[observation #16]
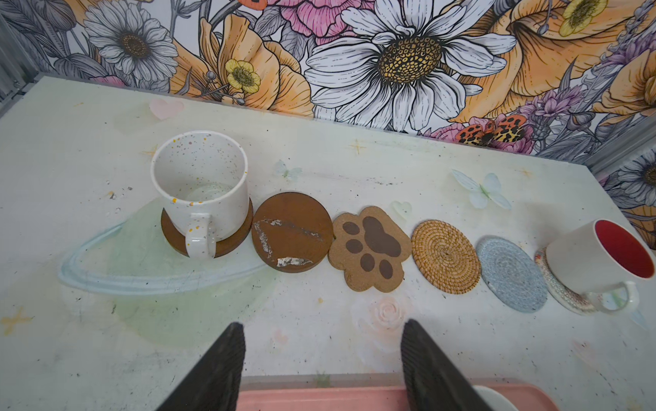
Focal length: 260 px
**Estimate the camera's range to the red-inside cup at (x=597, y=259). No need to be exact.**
36 cm

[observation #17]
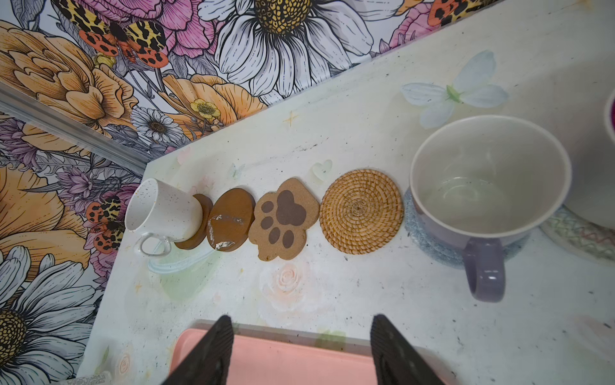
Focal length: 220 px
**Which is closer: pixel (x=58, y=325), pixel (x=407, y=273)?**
pixel (x=407, y=273)

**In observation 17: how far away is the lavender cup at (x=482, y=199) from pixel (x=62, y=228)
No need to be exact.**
84 cm

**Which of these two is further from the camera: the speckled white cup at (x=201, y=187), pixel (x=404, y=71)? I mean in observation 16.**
pixel (x=404, y=71)

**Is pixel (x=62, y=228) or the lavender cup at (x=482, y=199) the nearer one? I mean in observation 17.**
the lavender cup at (x=482, y=199)

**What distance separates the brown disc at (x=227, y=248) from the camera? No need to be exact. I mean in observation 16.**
31 cm

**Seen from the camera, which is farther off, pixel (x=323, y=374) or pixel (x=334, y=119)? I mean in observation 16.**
pixel (x=334, y=119)

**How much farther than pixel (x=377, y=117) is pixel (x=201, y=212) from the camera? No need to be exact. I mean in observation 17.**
10 cm

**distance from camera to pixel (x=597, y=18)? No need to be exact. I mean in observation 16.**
39 cm

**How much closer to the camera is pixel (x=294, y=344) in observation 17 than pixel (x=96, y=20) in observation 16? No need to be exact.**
10 cm

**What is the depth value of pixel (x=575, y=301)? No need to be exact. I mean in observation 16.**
40 cm

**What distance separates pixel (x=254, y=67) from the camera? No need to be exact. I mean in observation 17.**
41 cm

